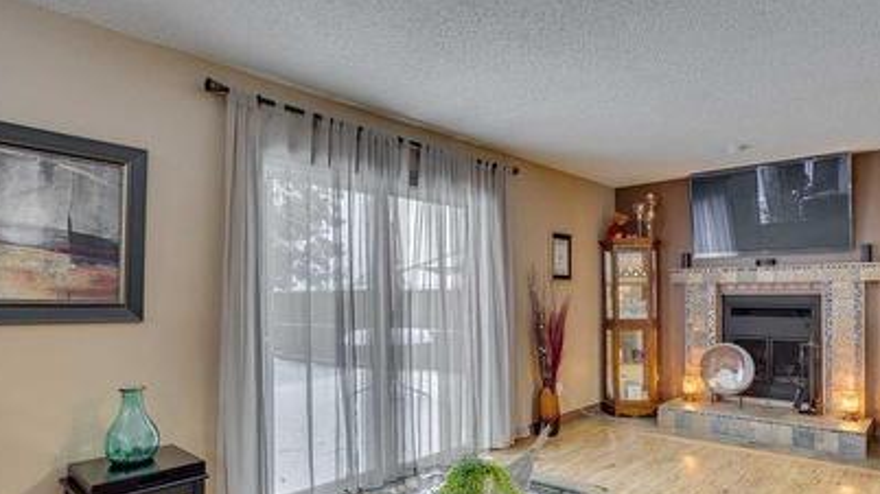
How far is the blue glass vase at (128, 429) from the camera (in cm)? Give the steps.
Edge pixels: (132, 386), (132, 468)
Actual size: about 32.6 cm
Apparent size = 468 - 386 = 82 px
Focal length: about 540 px
Distance = focal length * actual size / apparent size = 540 * 32.6 / 82 = 214.7 cm
